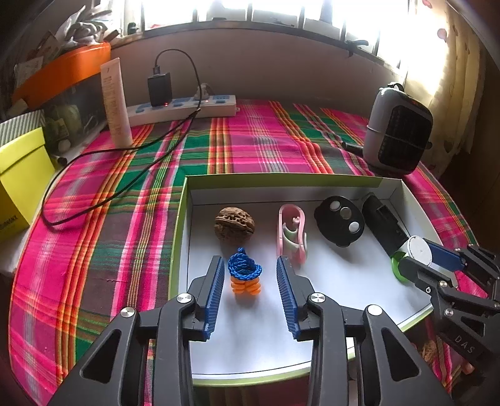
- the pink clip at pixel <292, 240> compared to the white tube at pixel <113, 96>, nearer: pink clip
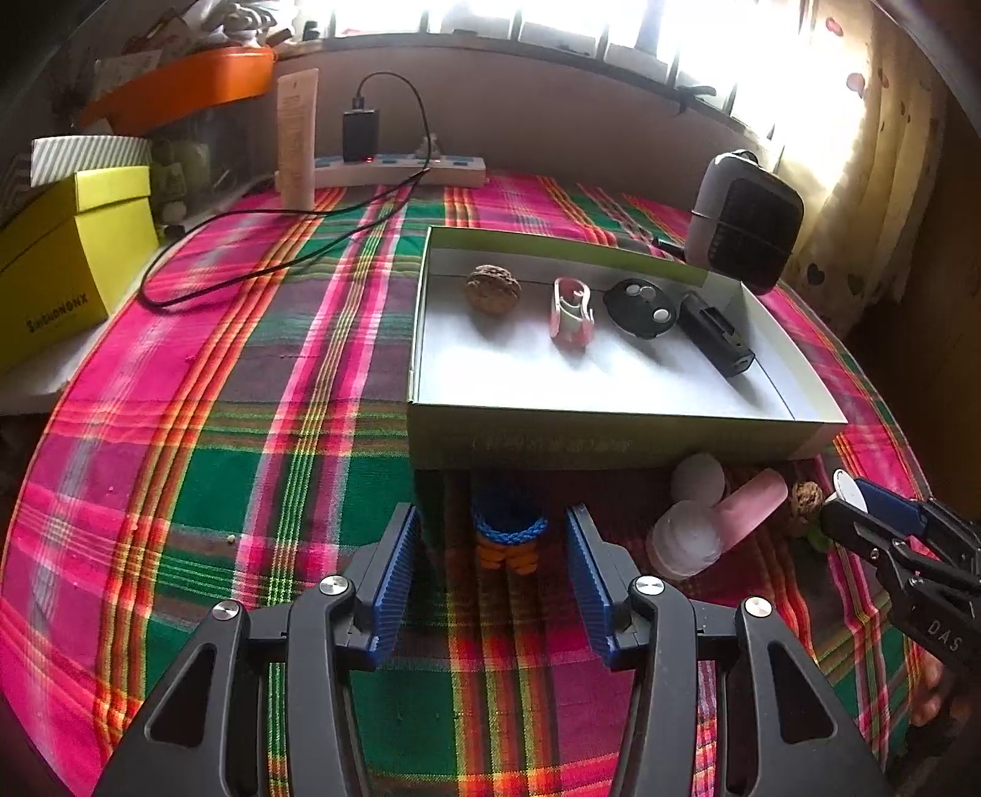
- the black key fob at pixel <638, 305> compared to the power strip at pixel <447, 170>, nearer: black key fob
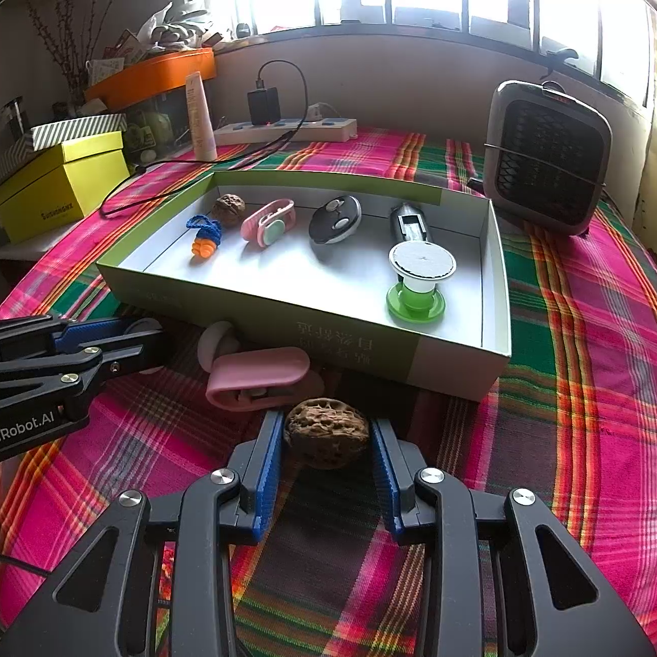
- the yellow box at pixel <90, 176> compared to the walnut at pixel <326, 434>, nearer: walnut
